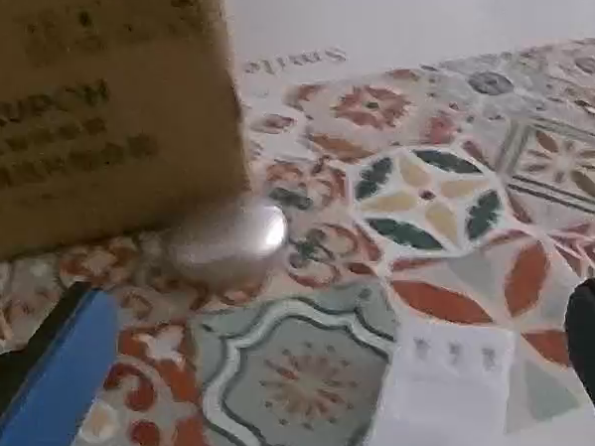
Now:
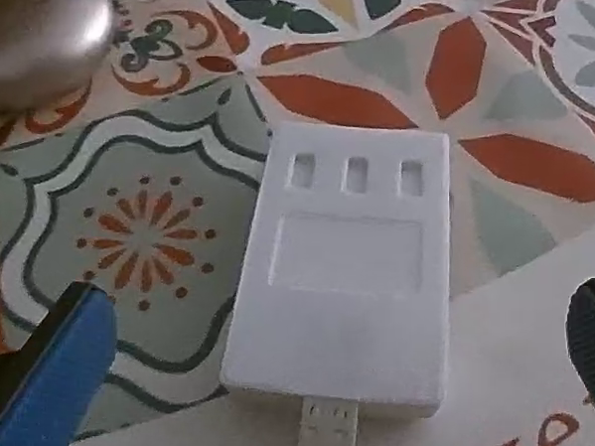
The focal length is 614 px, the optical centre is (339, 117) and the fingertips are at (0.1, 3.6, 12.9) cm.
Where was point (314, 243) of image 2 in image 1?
[422, 395]
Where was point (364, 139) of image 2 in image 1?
[459, 331]
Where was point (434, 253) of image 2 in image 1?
[497, 405]
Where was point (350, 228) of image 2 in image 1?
[445, 387]
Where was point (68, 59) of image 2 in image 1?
[256, 259]
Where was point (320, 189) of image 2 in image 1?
[429, 362]
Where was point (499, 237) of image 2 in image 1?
[540, 398]
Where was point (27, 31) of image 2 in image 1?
[225, 234]
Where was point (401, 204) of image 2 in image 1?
[480, 374]
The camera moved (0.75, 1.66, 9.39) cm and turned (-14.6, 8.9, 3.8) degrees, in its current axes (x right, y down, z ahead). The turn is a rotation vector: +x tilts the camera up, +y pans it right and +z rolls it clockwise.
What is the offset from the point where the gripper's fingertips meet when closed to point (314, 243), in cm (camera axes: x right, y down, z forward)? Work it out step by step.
Match in image 1: (422, 395)
Lens distortion: too large to triangulate
Estimated depth ≈ 14.2 cm
Right of the camera = (x − centre x) × depth / focal length = (314 − 339) × 14.2 / 614 = -0.6 cm
Down from the camera = (y − centre y) × depth / focal length = (243 − 117) × 14.2 / 614 = 2.9 cm
From the fingertips = (right, down, depth) − fingertips = (-0.6, 2.9, 14.2) − (0.1, 3.6, 12.9) = (-0.7, -0.7, 1.3) cm
If I closed now, would that point be between the fingertips? maybe
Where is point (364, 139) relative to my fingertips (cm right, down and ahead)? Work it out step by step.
Match in image 1: (459, 331)
Lens distortion: too large to triangulate
Estimated depth ≈ 16.2 cm
Right of the camera = (x − centre x) × depth / focal length = (364 − 339) × 16.2 / 614 = 0.7 cm
Down from the camera = (y − centre y) × depth / focal length = (139 − 117) × 16.2 / 614 = 0.6 cm
From the fingertips = (right, down, depth) − fingertips = (0.7, 0.6, 16.2) − (0.1, 3.6, 12.9) = (0.6, -3.0, 3.3) cm
If I closed now, would that point be between the fingertips? no
